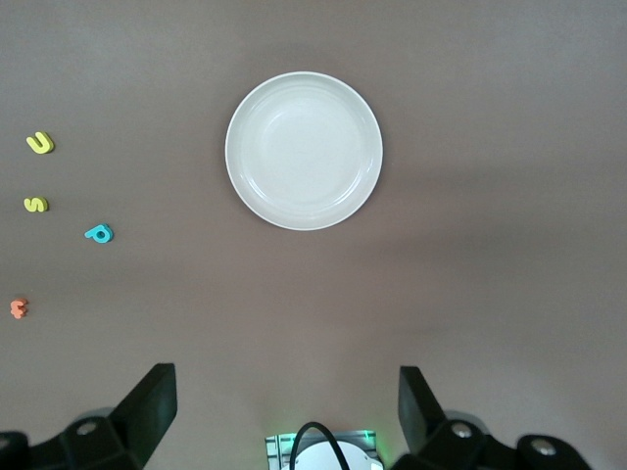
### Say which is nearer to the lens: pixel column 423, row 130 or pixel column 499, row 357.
pixel column 423, row 130

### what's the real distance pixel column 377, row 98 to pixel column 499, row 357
around 46.4 cm

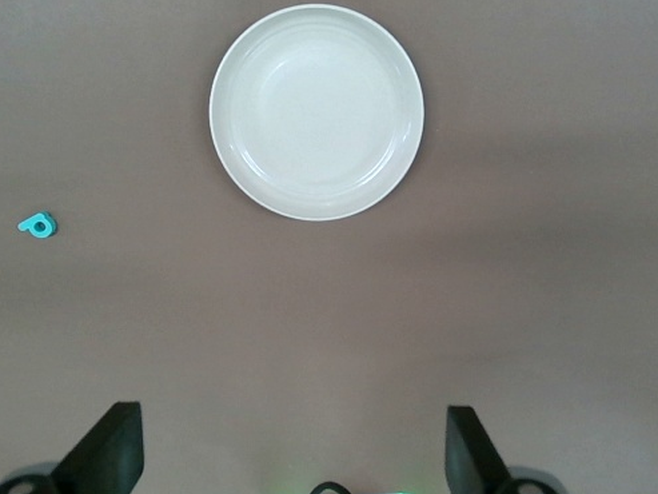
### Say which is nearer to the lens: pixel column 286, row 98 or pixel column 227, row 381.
pixel column 286, row 98

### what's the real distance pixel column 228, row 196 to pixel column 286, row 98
around 11.6 cm

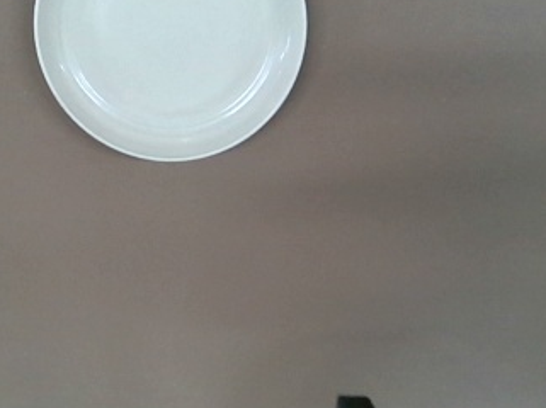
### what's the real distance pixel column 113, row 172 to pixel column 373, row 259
around 23.9 cm

